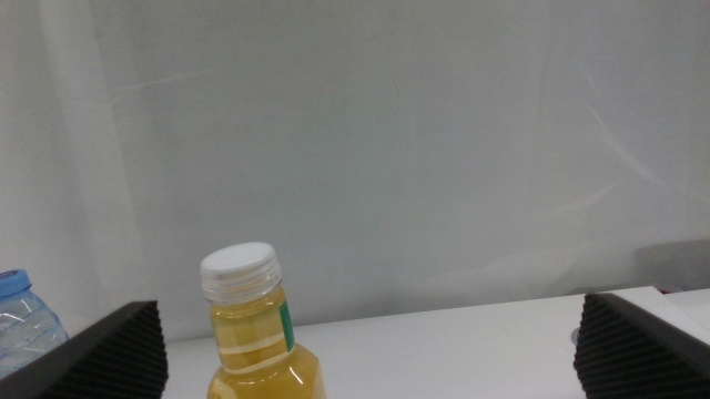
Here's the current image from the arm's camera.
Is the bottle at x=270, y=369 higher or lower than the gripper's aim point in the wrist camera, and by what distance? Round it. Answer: 0.09 m down
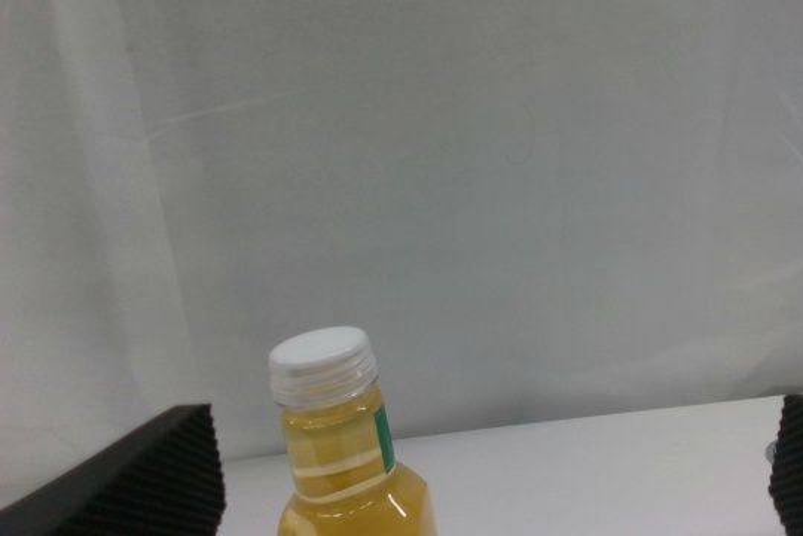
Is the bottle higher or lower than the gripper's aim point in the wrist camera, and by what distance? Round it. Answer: 0.09 m down
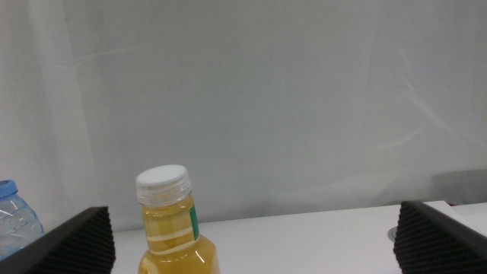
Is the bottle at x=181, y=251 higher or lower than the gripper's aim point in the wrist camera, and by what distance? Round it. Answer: 0.09 m down
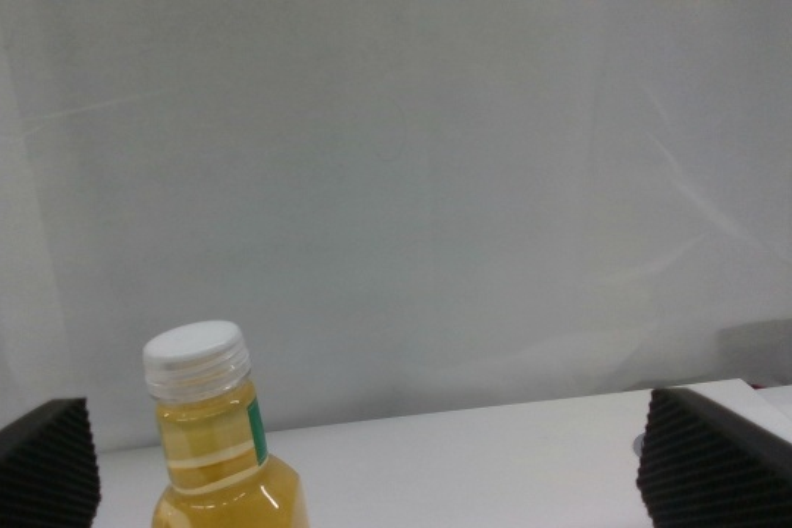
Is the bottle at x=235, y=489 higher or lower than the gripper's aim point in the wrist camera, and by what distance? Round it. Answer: 0.09 m down
